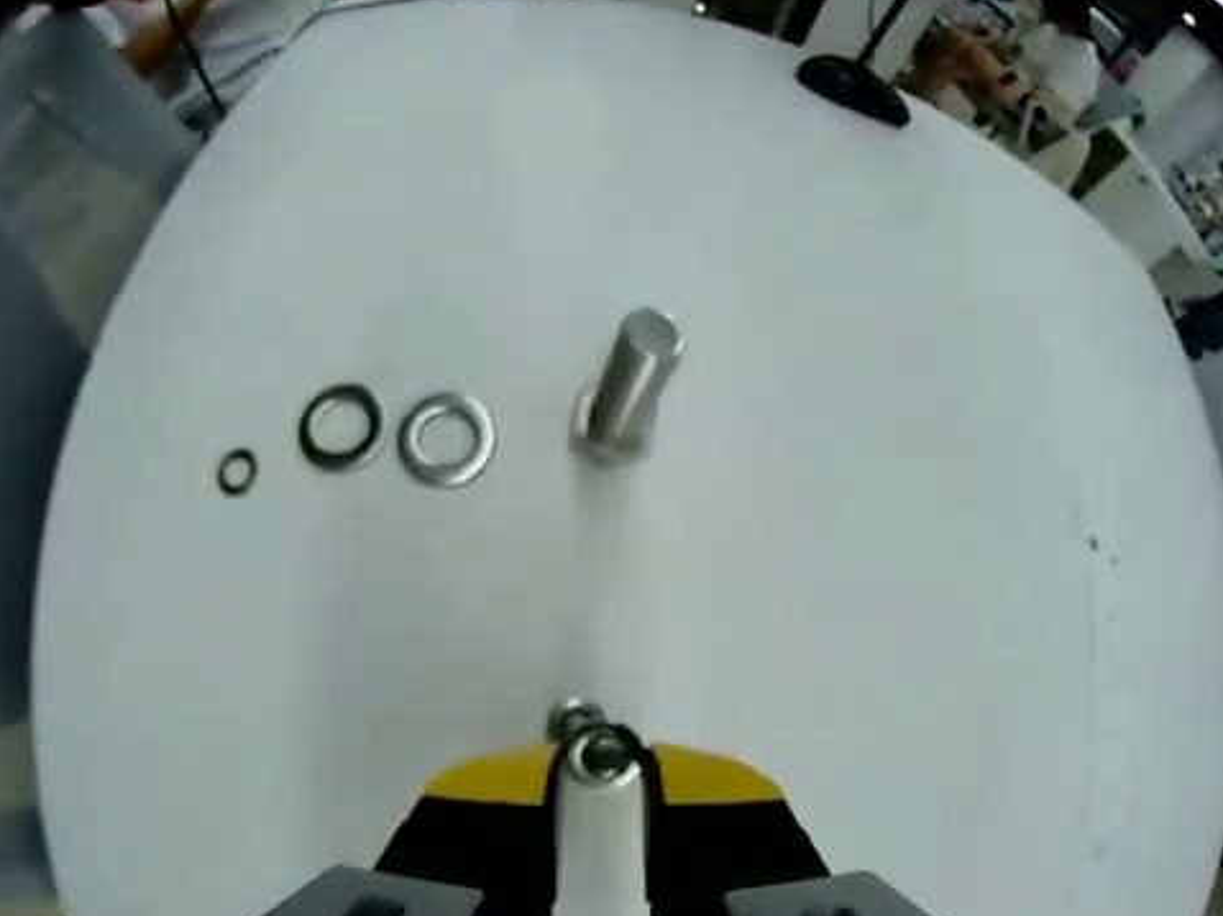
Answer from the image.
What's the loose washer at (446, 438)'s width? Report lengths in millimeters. Roughly 36 millimeters.
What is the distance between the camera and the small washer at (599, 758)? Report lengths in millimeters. That's 117 millimeters.
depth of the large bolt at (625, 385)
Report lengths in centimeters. About 15.2 centimeters from the camera.
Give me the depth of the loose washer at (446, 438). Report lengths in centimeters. About 19.1 centimeters from the camera.
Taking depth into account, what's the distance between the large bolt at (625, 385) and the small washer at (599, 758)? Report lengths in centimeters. Approximately 10.0 centimeters.
